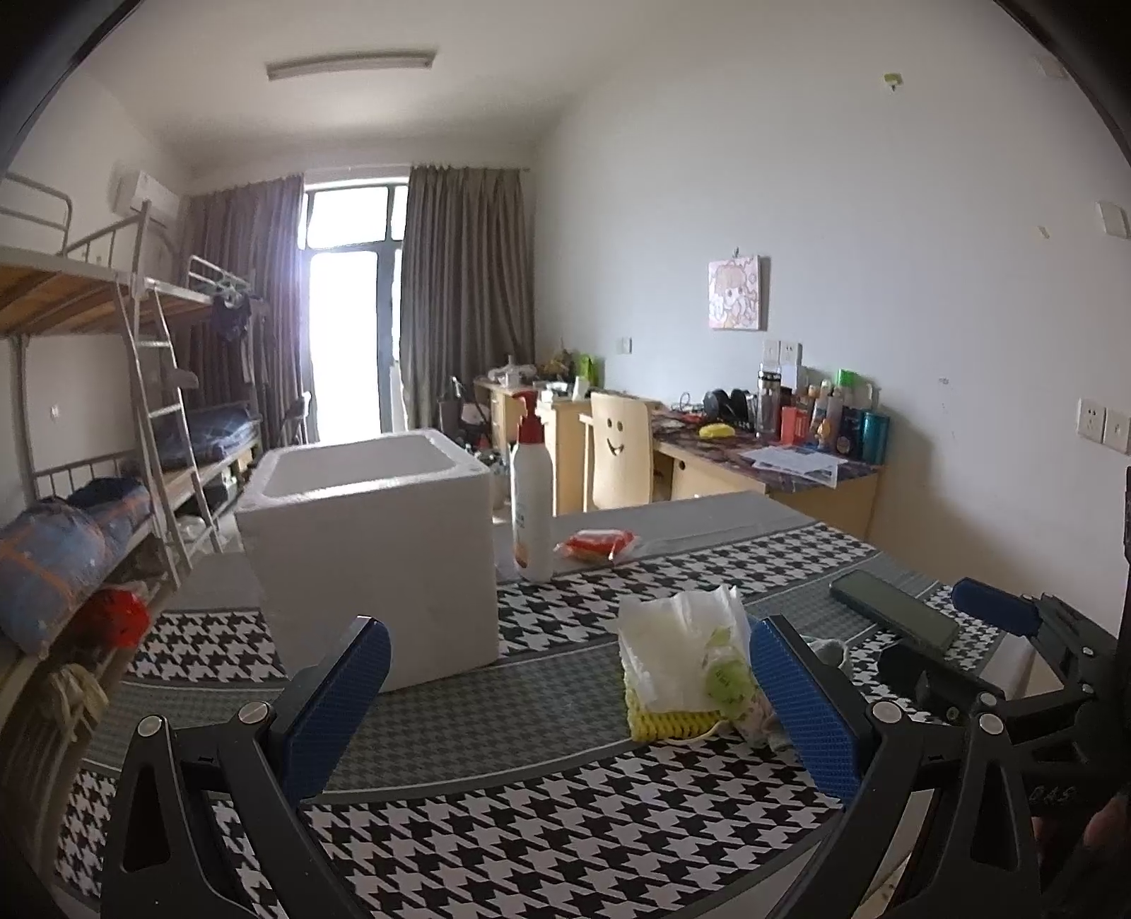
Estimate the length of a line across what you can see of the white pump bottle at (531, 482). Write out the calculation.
Actual size: about 17.6 cm
Edges: (531, 410), (531, 580)
Apparent size = 580 - 410 = 170 px
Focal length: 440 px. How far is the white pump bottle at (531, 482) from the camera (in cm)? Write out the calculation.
Distance from the camera = focal length * actual size / apparent size = 440 * 17.6 / 170 = 45.6 cm
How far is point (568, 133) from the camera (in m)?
2.572
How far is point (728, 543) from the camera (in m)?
0.554
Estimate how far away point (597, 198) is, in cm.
238.2
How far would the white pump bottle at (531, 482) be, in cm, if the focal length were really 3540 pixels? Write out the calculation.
Distance from the camera = focal length * actual size / apparent size = 3540 * 17.6 / 170 = 366.5 cm
